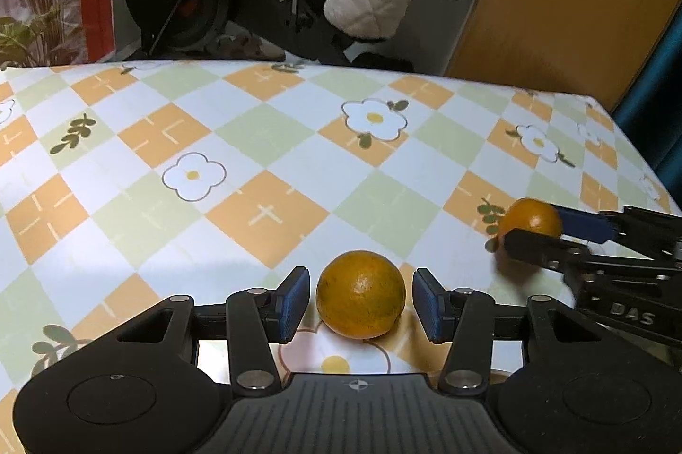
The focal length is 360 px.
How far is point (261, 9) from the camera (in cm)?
89.1
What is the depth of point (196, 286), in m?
0.172
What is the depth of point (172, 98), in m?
0.262
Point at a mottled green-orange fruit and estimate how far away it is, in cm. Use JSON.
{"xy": [361, 293], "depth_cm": 15.4}
